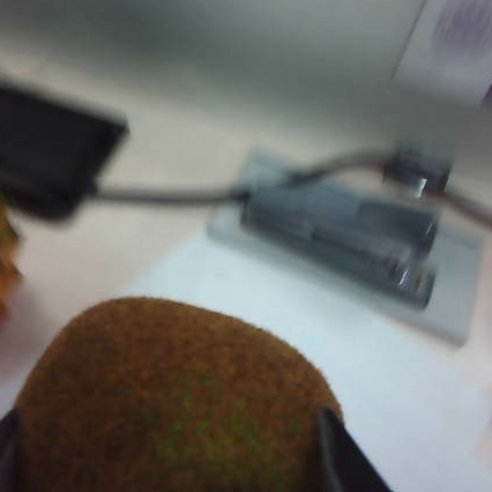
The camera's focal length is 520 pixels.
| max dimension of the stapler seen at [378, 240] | 12.0 cm |
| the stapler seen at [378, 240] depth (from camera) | 33.1 cm |
